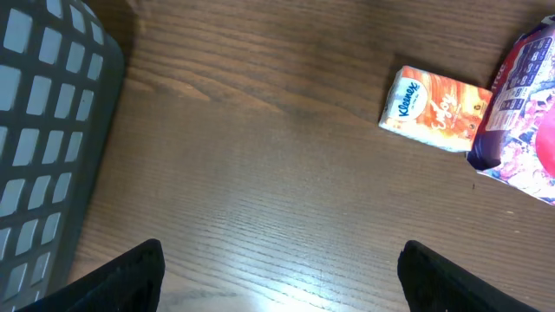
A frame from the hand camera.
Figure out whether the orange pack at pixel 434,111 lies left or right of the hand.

right

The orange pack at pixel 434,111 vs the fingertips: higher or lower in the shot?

higher

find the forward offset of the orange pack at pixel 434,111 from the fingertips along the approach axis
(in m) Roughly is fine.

approx. 0.15 m

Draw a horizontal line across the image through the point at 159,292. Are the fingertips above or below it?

above

